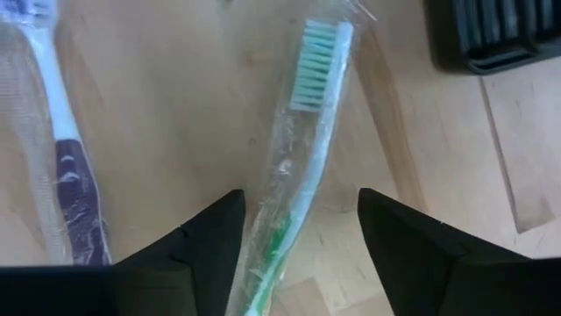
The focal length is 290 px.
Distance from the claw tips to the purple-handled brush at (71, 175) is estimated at 9cm.
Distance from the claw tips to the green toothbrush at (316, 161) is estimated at 2cm.
